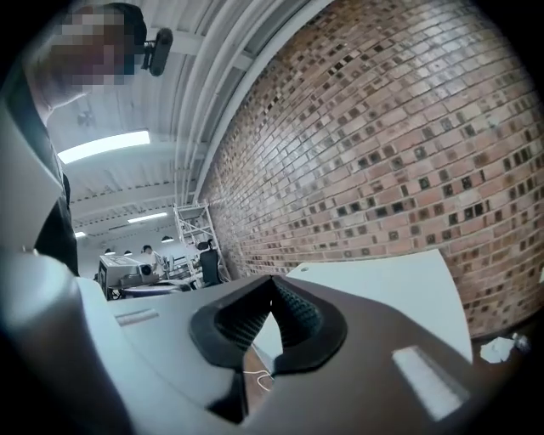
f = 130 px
> The point at <240, 231> nearer to the lens than the point at <378, 150>? Return a boolean.
False
> depth from camera for the point at <269, 243>
[meters]
1.12 m
> I want to know how far the point at <183, 244> is from the camera. [meters]
1.87 m
> The point at <201, 179> and the point at <363, 132>: which one is nearer to the camera?
The point at <363, 132>
> How far does the point at <183, 244> sit from the point at <269, 243>? [meters]
1.68 m
